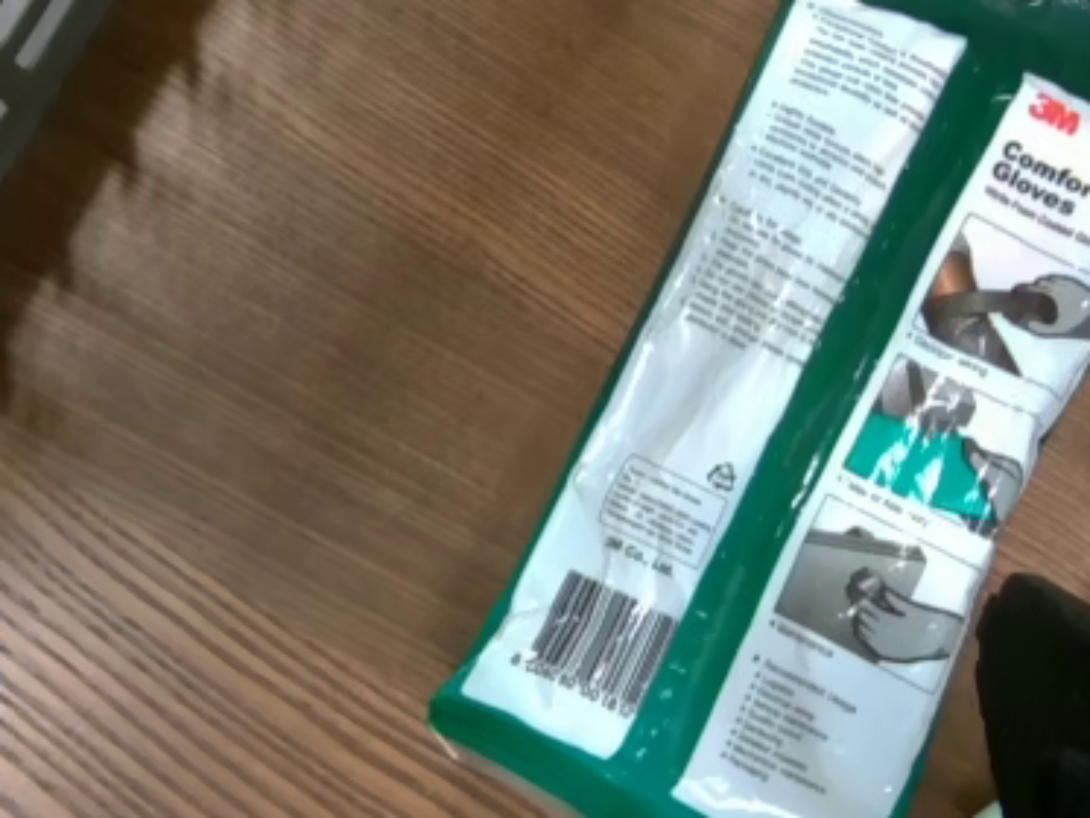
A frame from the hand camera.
Query: How much is the width of the printed barcode near <603, 638>? I need it in cm. A rough figure will do. Spell it out.
Result: Three centimetres.
Query: Find the distance between the printed barcode near <603, 638> and the camera. I need it in cm. A rough figure will do. Spell it out.
Result: Twenty-seven centimetres.
